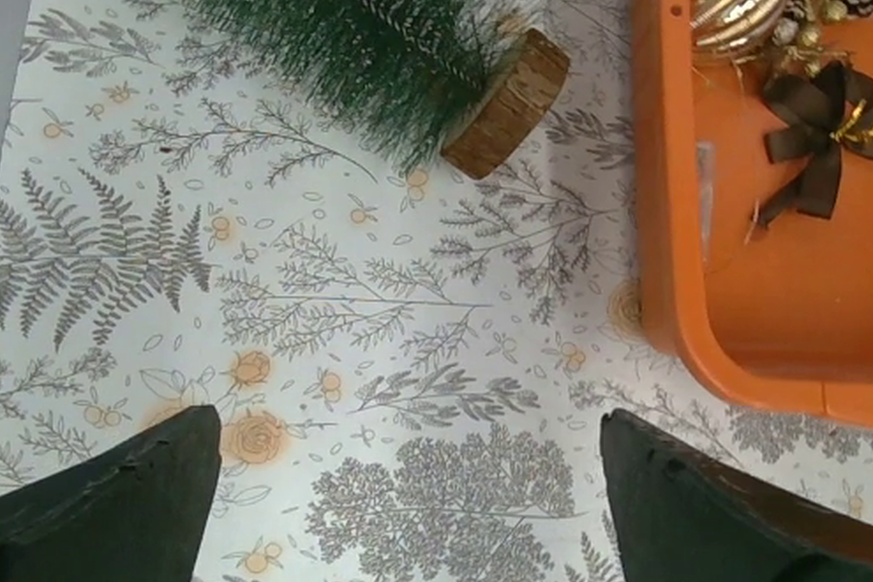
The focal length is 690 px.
Suppose a camera move to centre the orange tray at (842, 320) is too large. Which side of centre will the orange tray at (842, 320) end up on, left or right? Format: JSON
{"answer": "left"}

If one arm comes in from the left edge of the photo and another from the right, which arm is nearer to the orange tray at (842, 320), right or left? Format: JSON
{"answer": "right"}

